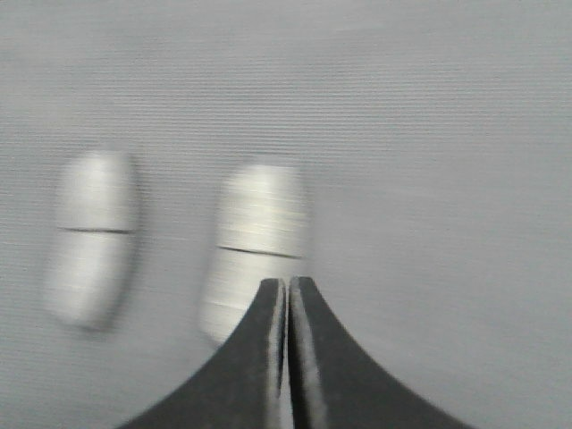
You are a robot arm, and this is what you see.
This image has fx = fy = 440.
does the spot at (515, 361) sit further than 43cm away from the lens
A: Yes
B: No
B
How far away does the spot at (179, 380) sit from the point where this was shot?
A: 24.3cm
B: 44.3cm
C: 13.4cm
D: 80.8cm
A
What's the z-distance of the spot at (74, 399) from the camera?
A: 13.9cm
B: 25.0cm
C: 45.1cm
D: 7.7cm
B
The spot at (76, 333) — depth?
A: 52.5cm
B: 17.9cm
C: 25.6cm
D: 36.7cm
C
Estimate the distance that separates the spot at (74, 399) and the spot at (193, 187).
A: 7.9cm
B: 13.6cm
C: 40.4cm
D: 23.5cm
B
